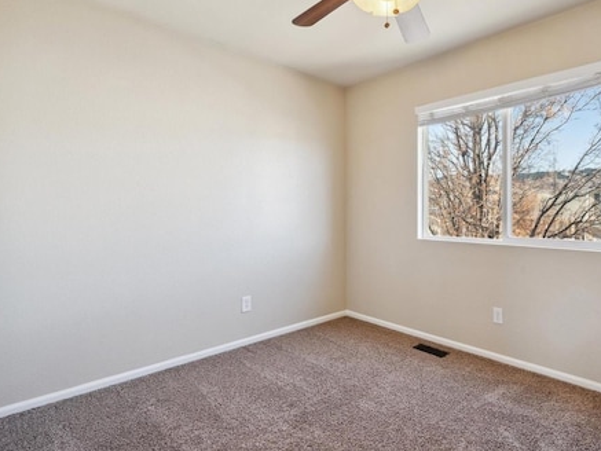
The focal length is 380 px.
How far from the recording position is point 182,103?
2.88 metres

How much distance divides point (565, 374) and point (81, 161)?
133 inches

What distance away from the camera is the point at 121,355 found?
2712 millimetres

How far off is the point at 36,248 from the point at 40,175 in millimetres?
420

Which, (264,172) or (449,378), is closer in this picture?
(449,378)

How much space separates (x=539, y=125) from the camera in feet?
8.07

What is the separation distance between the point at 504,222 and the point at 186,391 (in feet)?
8.12

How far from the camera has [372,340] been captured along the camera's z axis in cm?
322

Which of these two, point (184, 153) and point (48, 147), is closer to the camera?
point (48, 147)

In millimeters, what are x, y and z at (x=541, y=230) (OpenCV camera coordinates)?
(1713, 36, 2466)

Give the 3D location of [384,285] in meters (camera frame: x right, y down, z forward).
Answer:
(0.82, 0.58, 3.57)

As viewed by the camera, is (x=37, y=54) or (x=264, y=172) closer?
(x=37, y=54)

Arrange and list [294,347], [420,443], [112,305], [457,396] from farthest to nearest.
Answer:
[294,347], [112,305], [457,396], [420,443]

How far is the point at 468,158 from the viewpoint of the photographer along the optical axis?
2.95 metres

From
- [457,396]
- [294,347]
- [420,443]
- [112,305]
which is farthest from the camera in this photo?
[294,347]

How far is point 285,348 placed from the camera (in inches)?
123

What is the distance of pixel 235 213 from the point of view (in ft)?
10.5

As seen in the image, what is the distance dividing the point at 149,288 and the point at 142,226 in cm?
43

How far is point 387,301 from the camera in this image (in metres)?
3.54

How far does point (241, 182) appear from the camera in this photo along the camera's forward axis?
3.21 metres

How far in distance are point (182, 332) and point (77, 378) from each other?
0.65 meters

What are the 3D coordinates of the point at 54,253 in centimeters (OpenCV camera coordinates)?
(-142, 16, 247)

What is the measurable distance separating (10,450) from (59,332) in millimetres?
639
